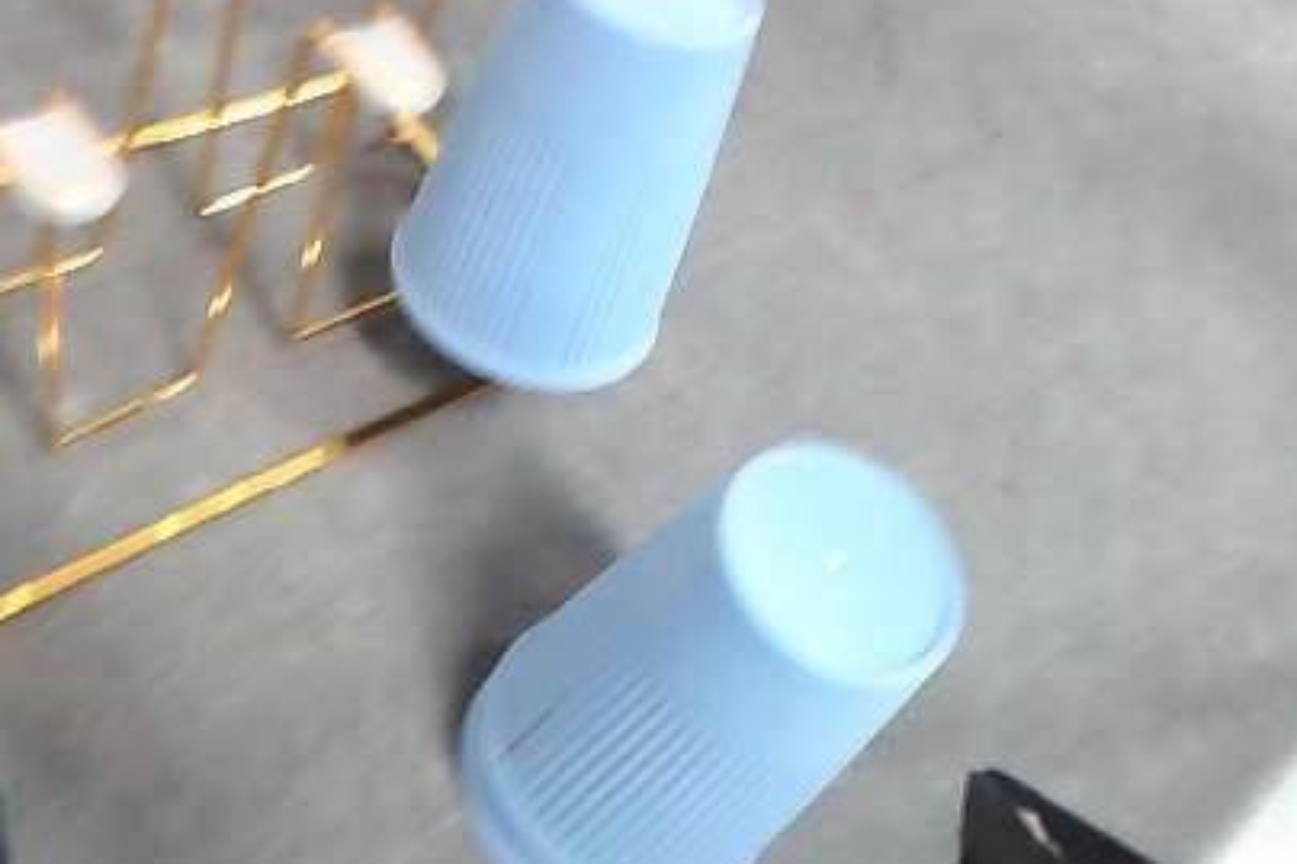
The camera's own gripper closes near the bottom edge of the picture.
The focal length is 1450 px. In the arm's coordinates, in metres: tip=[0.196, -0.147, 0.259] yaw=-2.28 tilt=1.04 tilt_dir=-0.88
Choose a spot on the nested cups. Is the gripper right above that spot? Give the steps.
Nested cups: at (720, 682)
Spot straight below the gripper: below the picture
Gap right in the picture ≈ 0.088 m
Gap up in the picture ≈ 0.100 m
Picture right, in the arm's axes = (cos(yaw), sin(yaw)) = (cos(-2.28), sin(-2.28)) = (-0.651, -0.759)
Picture up, in the arm's axes = (-sin(yaw), cos(yaw)) = (0.759, -0.651)
Move = gap right × picture right + gap up × picture up = 0.088 × (-0.651, -0.759) + 0.100 × (0.759, -0.651) = (0.019, -0.132) m
New position = tip + move = (0.196, -0.147) + (0.019, -0.132) = (0.215, -0.279) m
Distance to move = √(0.019² + (-0.132)²) = 0.133 m
Lined up (within 0.02 m)? 0.133 ≥ 0.02, so no
